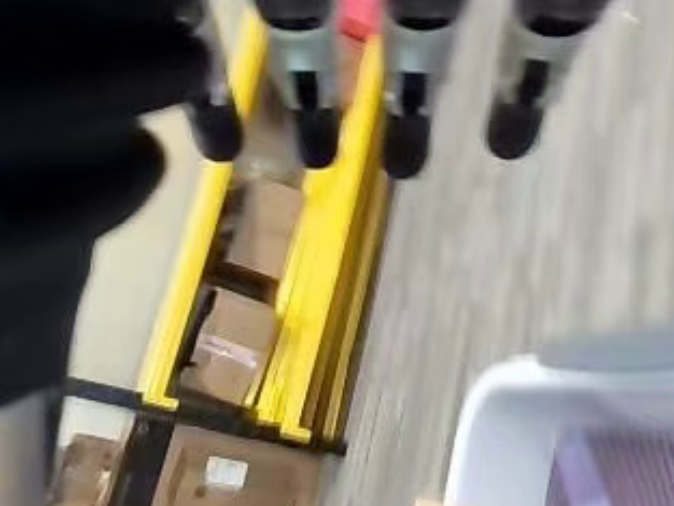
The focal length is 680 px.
distance from camera to pixel (128, 78)? Answer in a sentence.
Measured from the camera, pixel (128, 78) is 0.071 m away.

Next: pixel (647, 141) or pixel (524, 69), which is closer to the camera? Answer in a sentence.
Out of pixel (647, 141) and pixel (524, 69), closest to the camera is pixel (524, 69).

Please tell me whether pixel (483, 416) or pixel (321, 158) is farther from the camera. Answer in a sentence.
Between pixel (483, 416) and pixel (321, 158), the one lying at greater depth is pixel (483, 416).

What's the z-distance of pixel (298, 502) from the camera? Answer in a sentence.
From where the picture was taken, pixel (298, 502) is about 1.918 m away.

What's the range from the camera to pixel (244, 492)? Answer in a sentence.
From the lens, pixel (244, 492) is about 1.872 m away.

Compute the norm of the vector from pixel (321, 158) to pixel (524, 69). Answer in a sentence.
The Euclidean distance from pixel (321, 158) to pixel (524, 69) measures 0.081 m.

